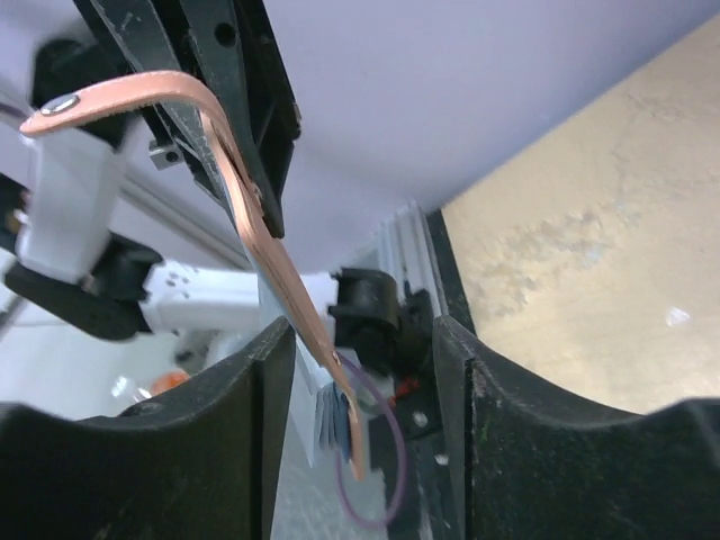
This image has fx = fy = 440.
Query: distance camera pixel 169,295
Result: 42.7 centimetres
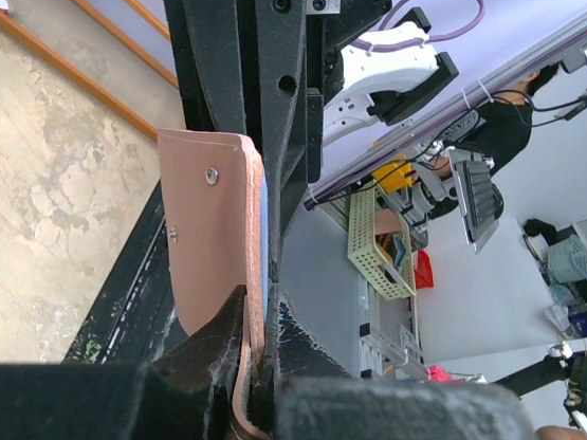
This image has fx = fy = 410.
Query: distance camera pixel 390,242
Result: 114.5 centimetres
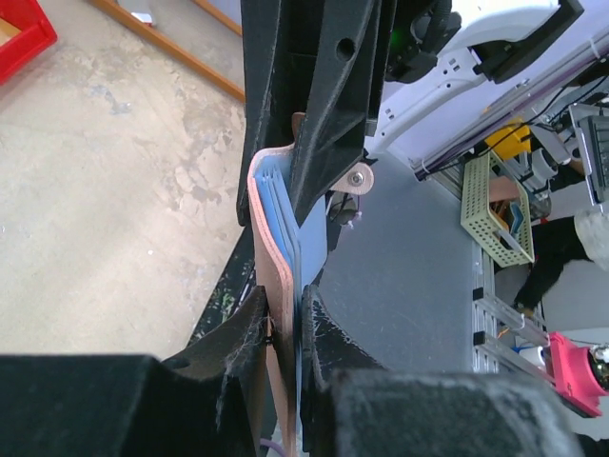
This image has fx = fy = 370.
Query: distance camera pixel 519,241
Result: 98.3 centimetres
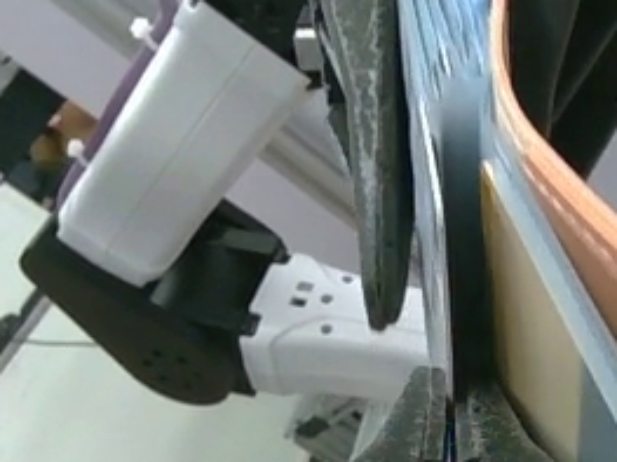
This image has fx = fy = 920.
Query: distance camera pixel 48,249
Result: 46.4 centimetres
